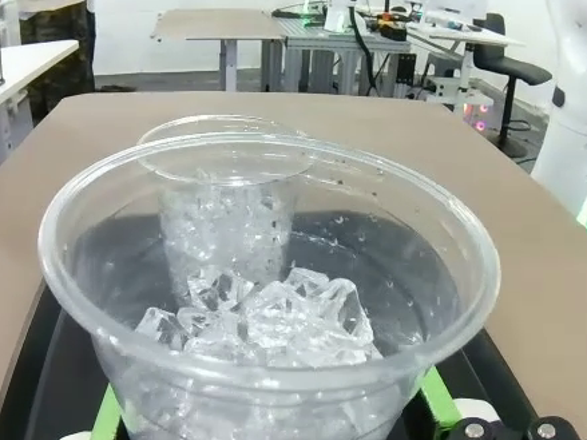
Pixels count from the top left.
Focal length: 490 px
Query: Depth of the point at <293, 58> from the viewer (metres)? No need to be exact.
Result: 2.2 m
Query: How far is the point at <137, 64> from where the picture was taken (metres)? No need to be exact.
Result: 3.5 m
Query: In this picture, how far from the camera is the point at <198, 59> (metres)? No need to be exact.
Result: 3.6 m
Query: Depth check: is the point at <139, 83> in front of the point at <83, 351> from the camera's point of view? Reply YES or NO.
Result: NO
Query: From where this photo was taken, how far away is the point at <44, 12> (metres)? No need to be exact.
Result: 1.7 m
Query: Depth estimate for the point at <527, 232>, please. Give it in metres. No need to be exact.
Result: 0.4 m
